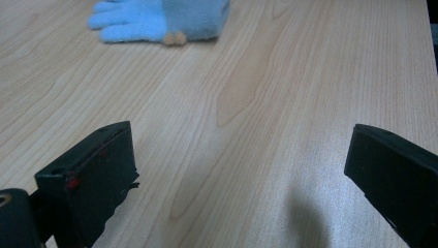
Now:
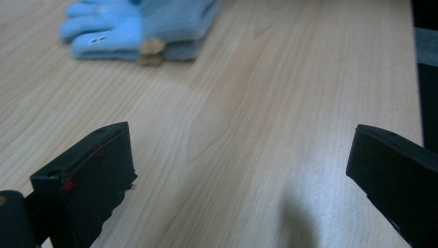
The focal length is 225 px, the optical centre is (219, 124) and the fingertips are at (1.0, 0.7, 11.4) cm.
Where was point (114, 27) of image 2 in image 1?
[138, 21]
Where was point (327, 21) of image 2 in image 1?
[342, 4]
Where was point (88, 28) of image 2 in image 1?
[113, 21]
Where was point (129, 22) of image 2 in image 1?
[153, 17]
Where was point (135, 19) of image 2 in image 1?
[159, 14]
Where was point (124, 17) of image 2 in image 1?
[148, 13]
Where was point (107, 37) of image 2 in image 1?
[132, 29]
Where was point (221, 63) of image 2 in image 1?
[243, 42]
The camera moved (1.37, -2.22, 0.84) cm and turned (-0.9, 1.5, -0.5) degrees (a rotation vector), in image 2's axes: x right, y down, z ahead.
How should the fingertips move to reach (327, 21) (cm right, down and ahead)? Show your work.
In image 1: (342, 4)
Lens distortion: small
Without the rotation = (342, 4) rotated by (0.9, -1.5, 0.5) degrees = (336, 2)
Parallax in y = 2 - 21 = -19 px
Pixels from centre = 2 - 124 = -122 px
Depth = (focal length × move down - pixels from centre × move ahead) / parallax = (225 × (-2.22) - (-122) × 0.84) / (-19) = (-499.5 - (-102.48)) / (-19) = -397.02 / (-19) = 20.9 cm
Right of the camera ≈ 10.2 cm
Down from the camera ≈ -9.7 cm
From the fingertips = (right, down, depth) - fingertips = (10.2, -9.7, 20.9) - (1.0, 0.7, 11.4) = (9.2, -10.4, 9.5) cm
Between the fingers? no
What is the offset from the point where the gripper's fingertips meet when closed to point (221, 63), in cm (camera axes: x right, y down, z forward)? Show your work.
In image 1: (243, 42)
Lens distortion: small
Without the rotation = (243, 42) rotated by (0.9, -1.5, 0.5) degrees = (238, 38)
Parallax in y = 38 - 63 = -25 px
Pixels from centre = 38 - 124 = -86 px
Depth = (focal length × move down - pixels from centre × move ahead) / parallax = (225 × (-2.22) - (-86) × 0.84) / (-25) = (-499.5 - (-72.24)) / (-25) = -427.26 / (-25) = 17.1 cm
Right of the camera = (x - centre x) × depth / focal length = (221 - 219) × 17.1 / 225 = 0.2 cm
Down from the camera = (y - centre y) × depth / focal length = (63 - 124) × 17.1 / 225 = -4.6 cm
From the fingertips = (right, down, depth) - fingertips = (0.2, -4.6, 17.1) - (1.0, 0.7, 11.4) = (-0.8, -5.3, 5.7) cm
Between the fingers? no
